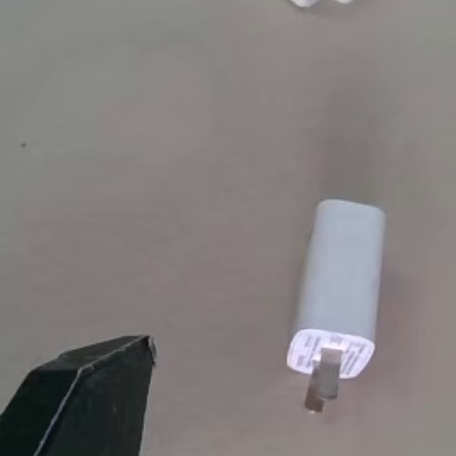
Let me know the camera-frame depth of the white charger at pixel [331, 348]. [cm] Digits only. 20.3
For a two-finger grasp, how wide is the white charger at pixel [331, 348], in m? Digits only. 0.024
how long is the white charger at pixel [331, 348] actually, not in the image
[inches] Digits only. 2.7
